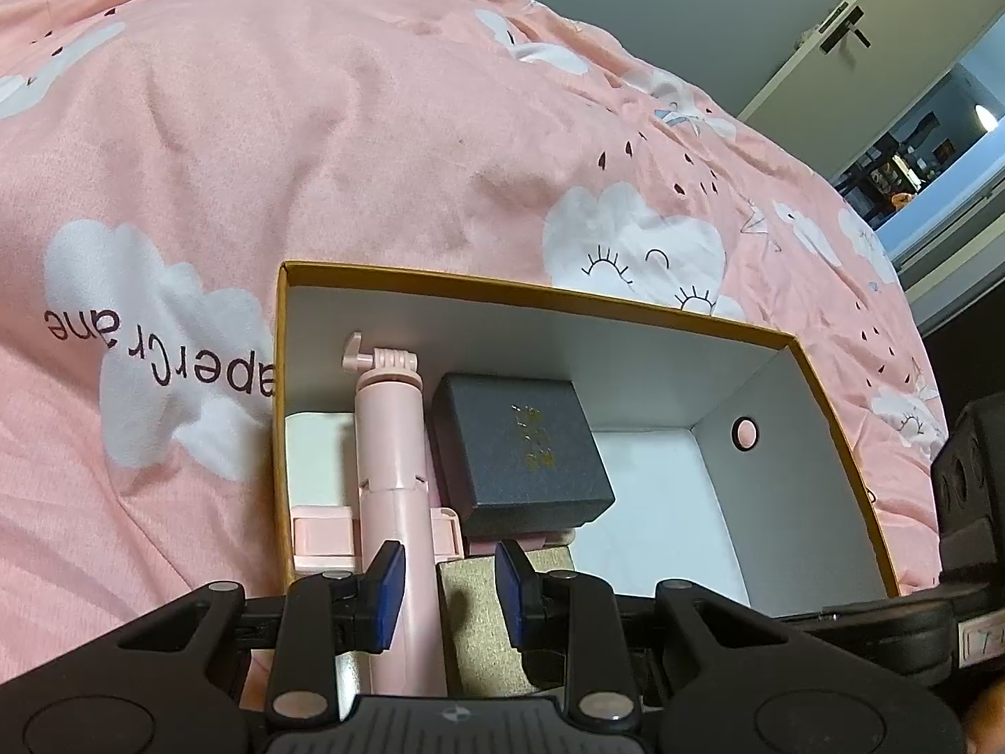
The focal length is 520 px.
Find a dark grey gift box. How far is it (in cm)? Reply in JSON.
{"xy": [523, 444], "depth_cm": 24.3}
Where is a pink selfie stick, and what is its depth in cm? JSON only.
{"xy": [387, 439], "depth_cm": 20.1}
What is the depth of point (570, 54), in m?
0.465
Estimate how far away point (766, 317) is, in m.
0.487
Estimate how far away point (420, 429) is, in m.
0.210
